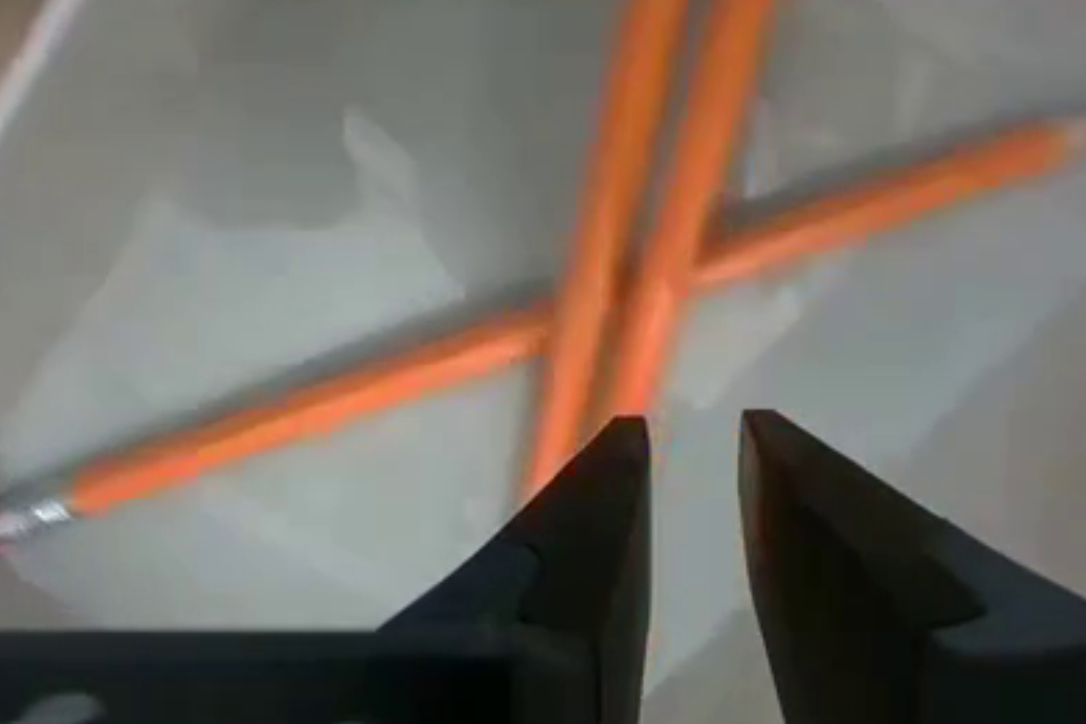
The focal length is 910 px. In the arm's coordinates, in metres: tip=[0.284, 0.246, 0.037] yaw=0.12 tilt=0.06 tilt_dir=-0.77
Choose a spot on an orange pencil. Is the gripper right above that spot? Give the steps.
Orange pencil: at (725, 73)
Where the gripper would land: (663, 326)
Error right in the picture ~ 0.009 m
Error up in the picture ~ 0.039 m
Picture right, in the arm's axes = (cos(yaw), sin(yaw)) = (cos(0.12), sin(0.12)) = (0.993, 0.120)
Picture up, in the arm's axes = (-sin(yaw), cos(yaw)) = (-0.120, 0.993)
Move = error right * picture right + error up * picture up = 0.009 * (0.993, 0.120) + 0.039 * (-0.120, 0.993) = (0.004, 0.040) m
New position = tip + move = (0.284, 0.246) + (0.004, 0.040) = (0.288, 0.286) m
Length of the move = sqrt(0.004**2 + 0.040**2) = 0.040 m
Lined up (within 0.02 m)? 0.040 >= 0.02, so no
